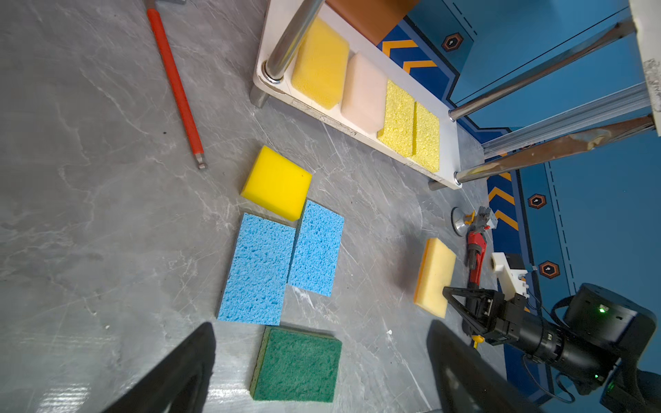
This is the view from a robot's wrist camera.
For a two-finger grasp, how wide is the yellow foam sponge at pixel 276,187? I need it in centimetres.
Around 8.3 centimetres.
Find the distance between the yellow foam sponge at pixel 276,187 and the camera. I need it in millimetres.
Around 318 millimetres.
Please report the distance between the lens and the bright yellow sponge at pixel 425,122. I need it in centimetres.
Around 47.1 centimetres.
